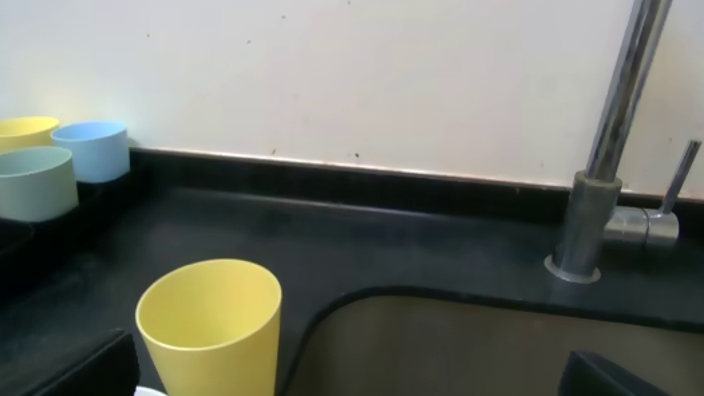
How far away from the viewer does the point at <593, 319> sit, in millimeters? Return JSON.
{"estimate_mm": 375}
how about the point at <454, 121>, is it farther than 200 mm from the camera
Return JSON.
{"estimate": true}
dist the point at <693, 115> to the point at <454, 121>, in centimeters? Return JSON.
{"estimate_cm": 23.7}
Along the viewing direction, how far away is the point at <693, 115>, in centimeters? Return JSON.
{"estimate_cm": 44.5}
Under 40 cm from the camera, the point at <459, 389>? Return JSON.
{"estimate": true}
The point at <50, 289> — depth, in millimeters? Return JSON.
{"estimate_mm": 381}
